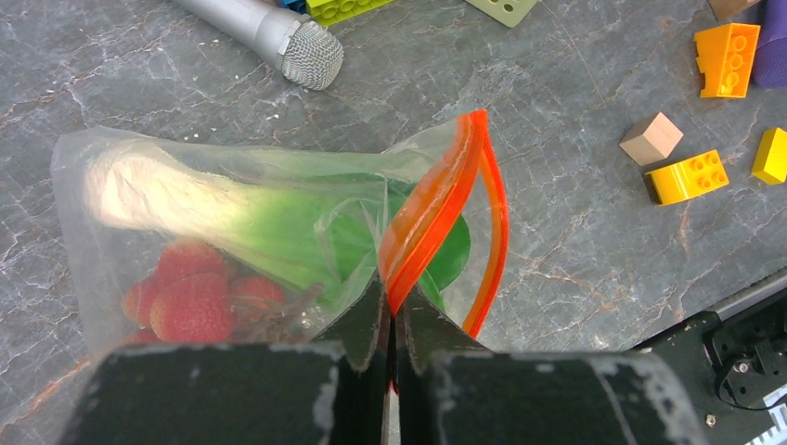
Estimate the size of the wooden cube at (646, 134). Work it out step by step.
Real size ≈ 3.9 cm
Opposite edges: (635, 124), (668, 155)
Size in pixels = √((668 − 635)² + (155 − 124)²) = 45 px
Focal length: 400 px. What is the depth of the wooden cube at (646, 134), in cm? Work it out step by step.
Depth = focal length × real size ÷ size in pixels = 400 × 3.9 ÷ 45 = 34.7 cm
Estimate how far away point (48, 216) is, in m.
0.276
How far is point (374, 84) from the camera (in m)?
0.330
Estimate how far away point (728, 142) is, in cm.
39.0
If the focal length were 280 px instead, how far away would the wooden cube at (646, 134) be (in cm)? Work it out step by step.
Depth = focal length × real size ÷ size in pixels = 280 × 3.9 ÷ 45 = 24.3 cm
